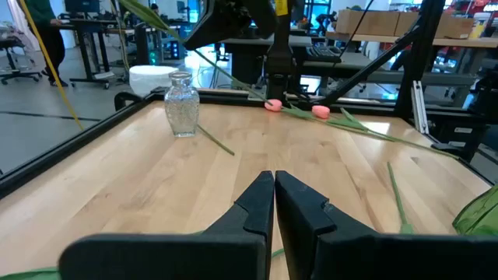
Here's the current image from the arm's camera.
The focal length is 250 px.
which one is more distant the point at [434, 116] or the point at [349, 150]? point at [434, 116]
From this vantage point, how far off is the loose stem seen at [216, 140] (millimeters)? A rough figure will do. 525
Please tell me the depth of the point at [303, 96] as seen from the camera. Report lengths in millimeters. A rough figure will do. 769
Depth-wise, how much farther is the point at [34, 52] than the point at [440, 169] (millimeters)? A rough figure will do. 4073
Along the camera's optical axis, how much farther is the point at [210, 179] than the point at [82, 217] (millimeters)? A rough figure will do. 87
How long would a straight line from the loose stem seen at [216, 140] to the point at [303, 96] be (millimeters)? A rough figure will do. 364
